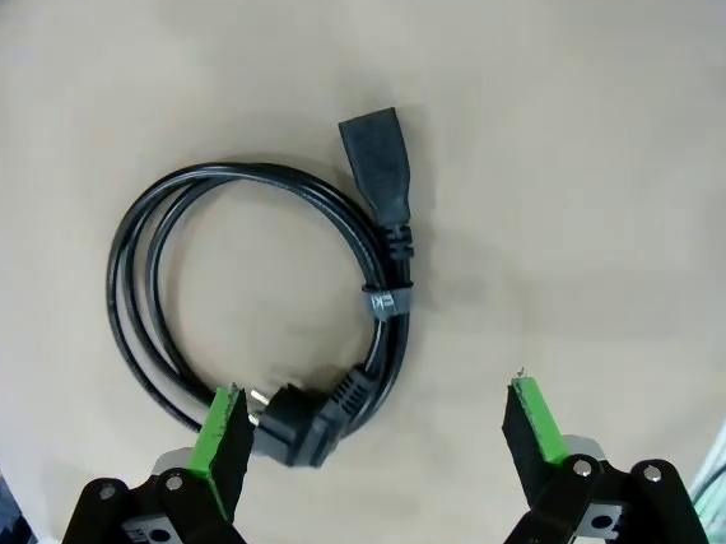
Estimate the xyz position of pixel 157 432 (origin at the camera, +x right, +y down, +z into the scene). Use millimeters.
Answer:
(-133, 103, 266)

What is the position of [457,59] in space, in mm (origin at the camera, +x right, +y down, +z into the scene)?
(38, -86, 172)

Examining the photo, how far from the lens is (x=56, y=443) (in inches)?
11.77

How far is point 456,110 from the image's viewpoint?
7.03 inches

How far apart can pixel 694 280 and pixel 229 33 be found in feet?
0.802

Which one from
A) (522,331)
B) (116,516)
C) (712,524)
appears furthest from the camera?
(712,524)

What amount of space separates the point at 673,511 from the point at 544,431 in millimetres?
41

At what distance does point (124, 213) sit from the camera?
21.9 centimetres

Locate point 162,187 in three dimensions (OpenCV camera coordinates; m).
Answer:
(-0.091, -0.038, 0.195)

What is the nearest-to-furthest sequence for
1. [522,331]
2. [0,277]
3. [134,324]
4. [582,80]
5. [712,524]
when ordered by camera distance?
[582,80]
[522,331]
[134,324]
[0,277]
[712,524]

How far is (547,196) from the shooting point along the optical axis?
0.602ft

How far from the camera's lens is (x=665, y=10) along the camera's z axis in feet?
0.480

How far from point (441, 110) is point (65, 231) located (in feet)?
0.704

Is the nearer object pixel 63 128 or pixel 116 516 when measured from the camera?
pixel 116 516

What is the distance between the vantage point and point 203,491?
0.296 feet

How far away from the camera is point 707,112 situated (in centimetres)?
15.6

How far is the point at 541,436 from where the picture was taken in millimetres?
105

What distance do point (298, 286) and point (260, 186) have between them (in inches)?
1.94

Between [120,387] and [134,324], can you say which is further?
[120,387]

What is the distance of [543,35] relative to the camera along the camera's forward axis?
0.162 m

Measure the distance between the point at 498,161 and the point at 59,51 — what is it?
237 millimetres

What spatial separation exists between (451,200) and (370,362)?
78 millimetres

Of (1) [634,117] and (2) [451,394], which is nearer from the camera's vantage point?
(1) [634,117]
